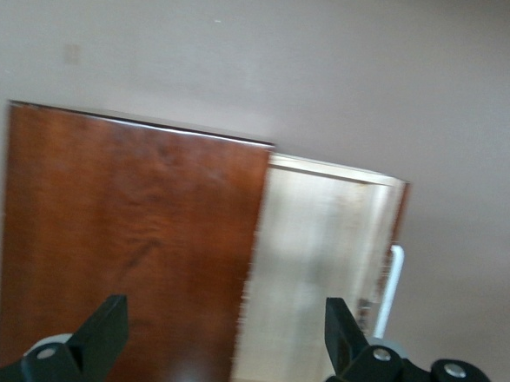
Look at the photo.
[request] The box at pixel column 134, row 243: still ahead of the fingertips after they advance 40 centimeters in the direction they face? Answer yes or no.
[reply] No
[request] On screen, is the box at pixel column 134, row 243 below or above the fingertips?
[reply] Above
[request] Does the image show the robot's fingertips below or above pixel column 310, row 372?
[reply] Above
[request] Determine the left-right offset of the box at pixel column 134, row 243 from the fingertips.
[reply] 10.5 centimeters to the left
